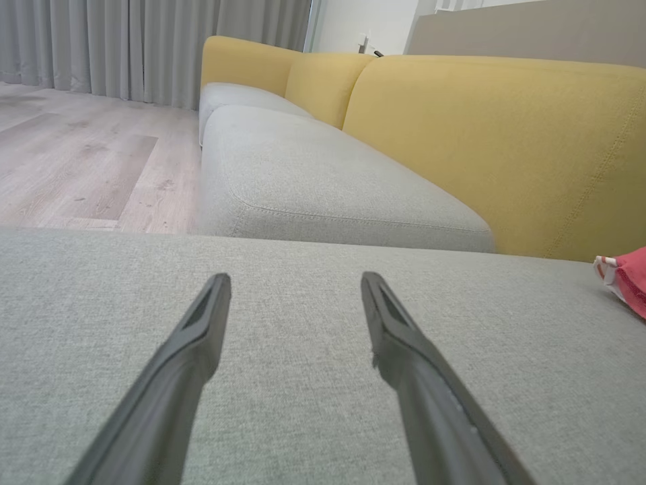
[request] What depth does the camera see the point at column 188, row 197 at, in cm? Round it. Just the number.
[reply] 127
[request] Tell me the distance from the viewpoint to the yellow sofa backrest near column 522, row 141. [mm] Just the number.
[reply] 727
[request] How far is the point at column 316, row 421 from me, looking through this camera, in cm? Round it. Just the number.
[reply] 15
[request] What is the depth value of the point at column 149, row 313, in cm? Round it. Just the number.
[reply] 19
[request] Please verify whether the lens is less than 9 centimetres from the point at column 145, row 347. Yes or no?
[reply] No.
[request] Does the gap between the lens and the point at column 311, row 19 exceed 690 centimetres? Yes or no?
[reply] No.
